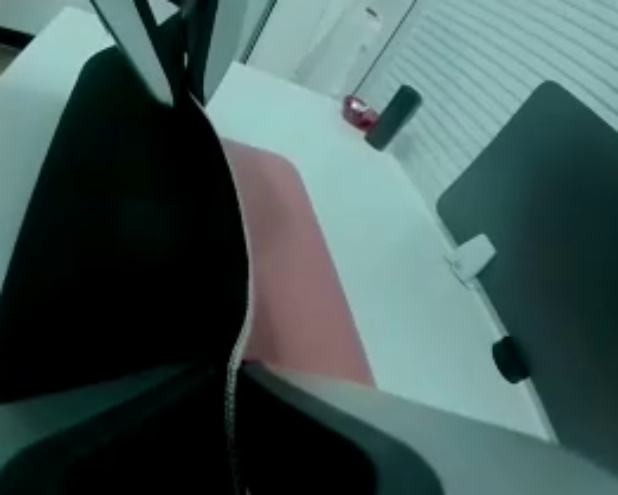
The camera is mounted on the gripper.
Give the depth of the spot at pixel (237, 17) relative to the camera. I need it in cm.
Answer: From the lens, the spot at pixel (237, 17) is about 17.2 centimeters away.
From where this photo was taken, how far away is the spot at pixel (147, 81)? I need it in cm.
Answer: The z-distance from the camera to the spot at pixel (147, 81) is 16.3 centimeters.
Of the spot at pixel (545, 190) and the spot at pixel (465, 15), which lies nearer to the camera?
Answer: Of the spot at pixel (545, 190) and the spot at pixel (465, 15), the lower depth value goes to the spot at pixel (545, 190).
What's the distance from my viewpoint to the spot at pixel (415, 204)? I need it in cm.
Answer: The camera is separated from the spot at pixel (415, 204) by 54.8 centimeters.
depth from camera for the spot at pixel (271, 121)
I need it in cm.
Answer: Looking through the camera, the spot at pixel (271, 121) is about 47.7 centimeters away.
